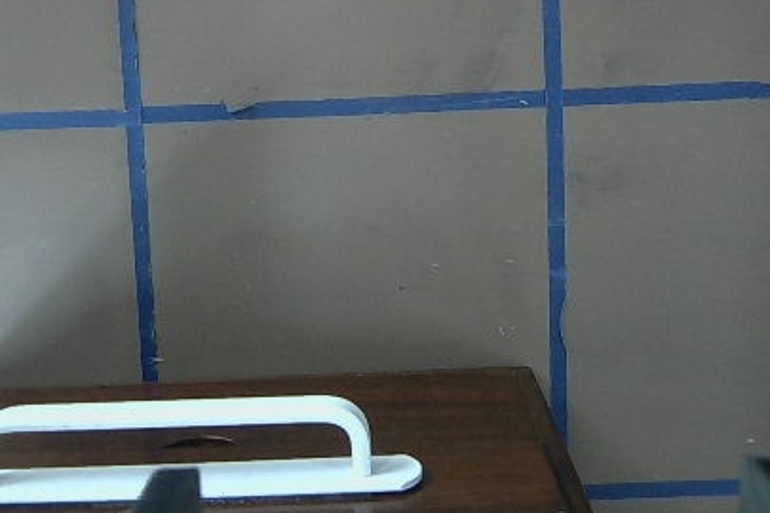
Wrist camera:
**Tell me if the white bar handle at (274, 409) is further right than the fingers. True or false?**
False

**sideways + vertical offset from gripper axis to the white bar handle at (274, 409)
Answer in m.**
0.066 metres to the left, then 0.067 metres down

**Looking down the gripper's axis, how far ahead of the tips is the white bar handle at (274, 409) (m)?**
0.206 metres

